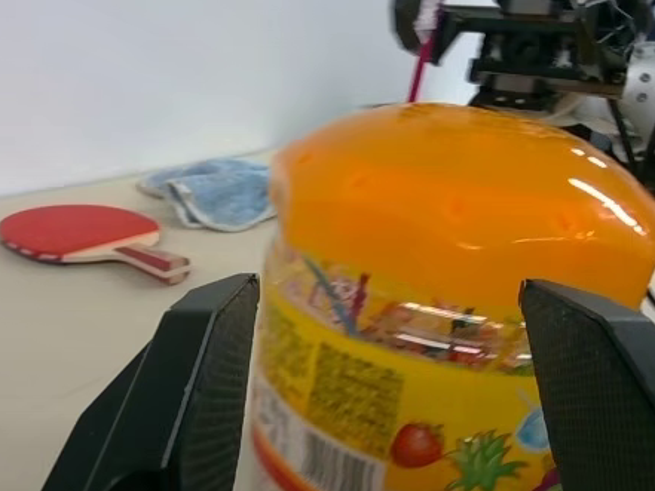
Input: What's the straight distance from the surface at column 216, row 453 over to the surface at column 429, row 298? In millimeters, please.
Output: ~91 mm
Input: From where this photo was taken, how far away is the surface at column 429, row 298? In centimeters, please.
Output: Approximately 15.2 cm.
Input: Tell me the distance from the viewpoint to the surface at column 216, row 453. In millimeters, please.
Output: Looks like 72 mm.
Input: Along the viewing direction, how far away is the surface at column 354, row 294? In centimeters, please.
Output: 16.3 cm or so.
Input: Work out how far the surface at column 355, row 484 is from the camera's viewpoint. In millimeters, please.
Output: Around 175 mm.
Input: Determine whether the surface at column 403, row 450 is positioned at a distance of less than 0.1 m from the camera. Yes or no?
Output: No.
